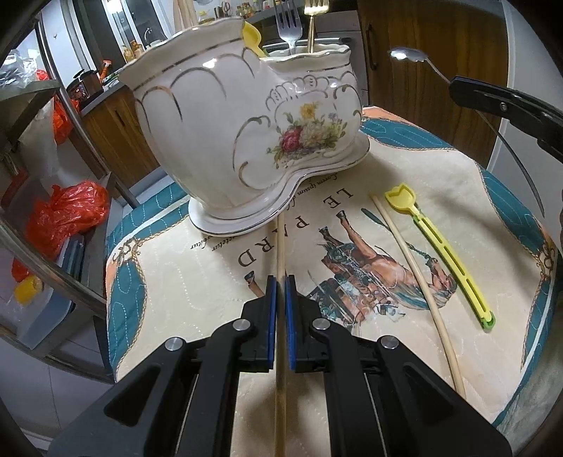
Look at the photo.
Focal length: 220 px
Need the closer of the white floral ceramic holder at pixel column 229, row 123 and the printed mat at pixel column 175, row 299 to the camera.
The white floral ceramic holder is nearer.
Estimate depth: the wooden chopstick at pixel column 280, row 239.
Estimated at 16.5 centimetres.
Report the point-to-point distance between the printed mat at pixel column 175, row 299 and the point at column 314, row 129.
approx 16.5 centimetres
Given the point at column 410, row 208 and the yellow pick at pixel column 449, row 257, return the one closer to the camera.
The yellow pick at pixel column 449, row 257 is nearer the lens.
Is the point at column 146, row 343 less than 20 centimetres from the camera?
yes
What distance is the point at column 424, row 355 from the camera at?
Around 8.8 centimetres.
